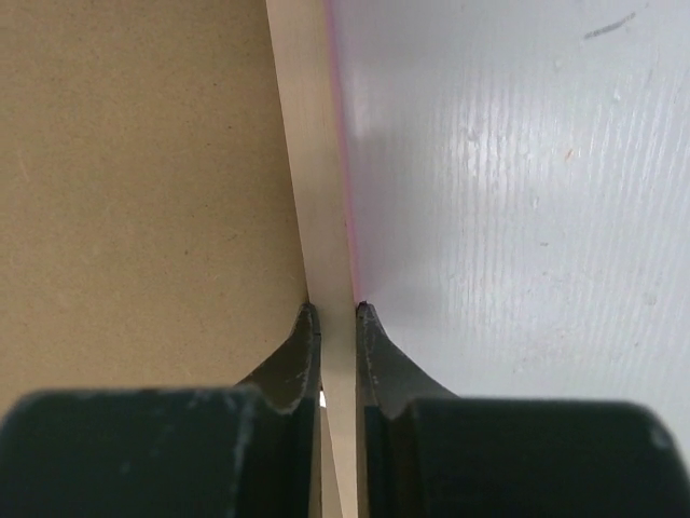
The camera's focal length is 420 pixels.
Quick one: depth of the spot at pixel (387,377) in inches? Answer: 3 in
Distance of the spot at pixel (129,300) from the lens in inches? Answer: 7 in
Find the depth of the spot at pixel (471,154). Answer in inches. Answer: 5 in
Give the 3D distance separating the spot at pixel (336,369) and the spot at pixel (157,312). Answer in inches. Answer: 3 in
What's the range from the camera to the spot at pixel (533,206) in inches? Answer: 5 in
Based on this photo, what's the distance between the spot at pixel (471,154) and the spot at pixel (533,206) in inches? Answer: 1 in
What is the Euclidean distance between the spot at pixel (458,103) and the spot at pixel (129,300) in inches? Answer: 6 in
what is distance of the spot at pixel (157,312) to the camera
Answer in inches. Answer: 7 in
